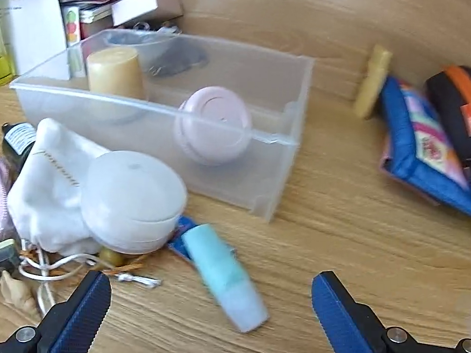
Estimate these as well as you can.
Relative to the blue pencil pouch at (425, 151), tell me if the white round case at (133, 200) is right or left in the image.
=> left
In terms of distance from the camera, is the cream candle closer or farther than the teal tube?
=> farther
Given a maximum jaw aperture of 4 centimetres, is the teal tube too wide to be grasped between the jaws? Reply YES or NO.
=> NO
